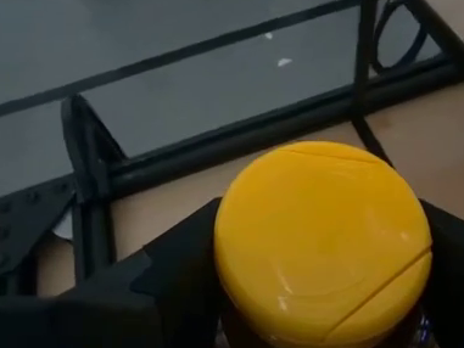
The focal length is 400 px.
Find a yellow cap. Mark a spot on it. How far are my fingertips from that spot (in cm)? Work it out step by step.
Where the fingertips would meet: pixel (317, 217), depth ≈ 11.0 cm
Yellow cap: pixel (324, 241), depth ≈ 7.9 cm
Ahead = object depth - fingertip depth = 7.9 - 11.0 = -3.1 cm
Right of the fingertips ≈ -0.1 cm
Down from the fingertips ≈ -0.1 cm
Straight-line distance = √(ahead² + right² + down²) = √((-3.1)² + (-0.1)² + (-0.1)²) = 3.1 cm
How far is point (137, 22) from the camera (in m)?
1.770
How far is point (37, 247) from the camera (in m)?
0.281
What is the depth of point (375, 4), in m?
0.217
